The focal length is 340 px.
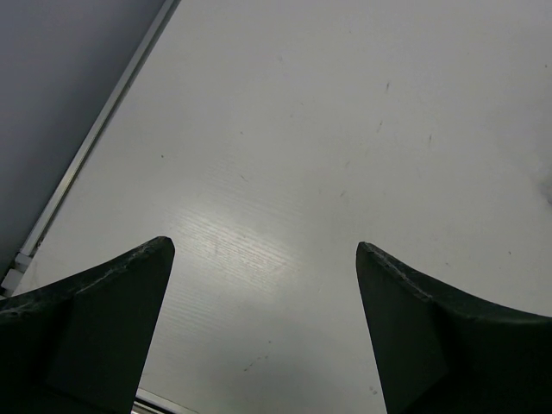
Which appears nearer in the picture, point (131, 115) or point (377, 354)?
point (377, 354)

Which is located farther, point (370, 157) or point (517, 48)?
point (517, 48)

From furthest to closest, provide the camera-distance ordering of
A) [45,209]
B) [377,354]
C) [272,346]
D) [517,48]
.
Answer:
[517,48], [45,209], [272,346], [377,354]

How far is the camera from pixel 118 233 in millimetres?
371

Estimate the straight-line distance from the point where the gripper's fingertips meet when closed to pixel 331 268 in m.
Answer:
0.237

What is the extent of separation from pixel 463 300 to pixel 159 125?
0.390 meters

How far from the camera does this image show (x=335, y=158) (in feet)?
1.317

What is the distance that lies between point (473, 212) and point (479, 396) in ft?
1.256

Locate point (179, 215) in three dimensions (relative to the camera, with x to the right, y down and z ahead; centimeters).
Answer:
(-10.8, 0.6, 37.9)

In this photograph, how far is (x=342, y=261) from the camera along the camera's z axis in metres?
0.374

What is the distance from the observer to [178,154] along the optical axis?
39.5 cm

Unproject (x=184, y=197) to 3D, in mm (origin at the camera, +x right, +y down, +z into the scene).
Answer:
(-104, -15, 383)

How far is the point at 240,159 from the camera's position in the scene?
396mm

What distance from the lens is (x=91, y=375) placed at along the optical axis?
3.47 inches

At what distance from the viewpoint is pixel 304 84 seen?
42.2 centimetres

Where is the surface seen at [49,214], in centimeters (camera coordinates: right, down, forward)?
(-25.8, 0.5, 38.2)

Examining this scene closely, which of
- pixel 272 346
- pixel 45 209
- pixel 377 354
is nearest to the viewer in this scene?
pixel 377 354

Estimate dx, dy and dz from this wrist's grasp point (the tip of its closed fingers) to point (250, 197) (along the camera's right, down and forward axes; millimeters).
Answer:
(-23, -32, 237)

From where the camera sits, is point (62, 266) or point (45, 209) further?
point (45, 209)

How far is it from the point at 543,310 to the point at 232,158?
0.388 m

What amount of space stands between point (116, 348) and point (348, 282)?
29.9cm

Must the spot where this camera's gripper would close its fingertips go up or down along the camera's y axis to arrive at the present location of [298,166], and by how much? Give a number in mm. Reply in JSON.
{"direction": "up", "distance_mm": 68}

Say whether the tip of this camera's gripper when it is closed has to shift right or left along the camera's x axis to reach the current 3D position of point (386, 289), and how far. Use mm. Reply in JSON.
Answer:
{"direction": "right", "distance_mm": 41}

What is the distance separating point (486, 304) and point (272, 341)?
29.9cm

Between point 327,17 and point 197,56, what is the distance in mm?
179

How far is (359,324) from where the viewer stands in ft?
1.180

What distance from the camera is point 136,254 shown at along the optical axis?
12.0cm
